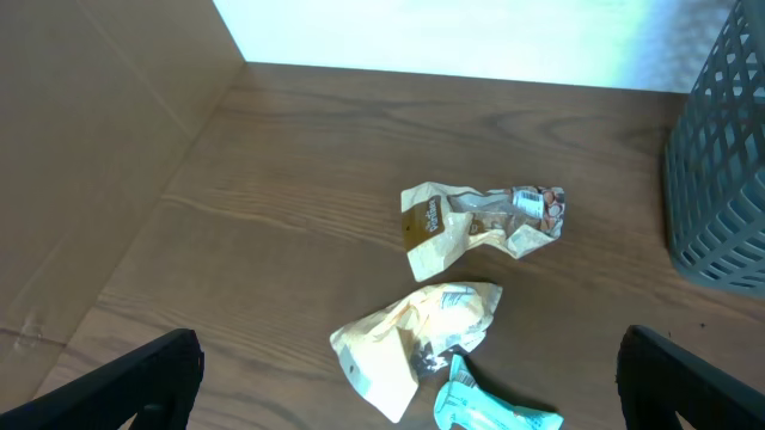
What horizontal-and-vertical displacement aligns the gripper with the teal packet seen at column 469, row 407? 85 mm to the right; 275 mm down
The cream packet seen at column 458, row 219 within 1000 mm of the fingers' ends? Yes or no? Yes
How far is it, along the gripper's heading, from the fingertips to the teal packet seen at column 469, row 407? 195 mm
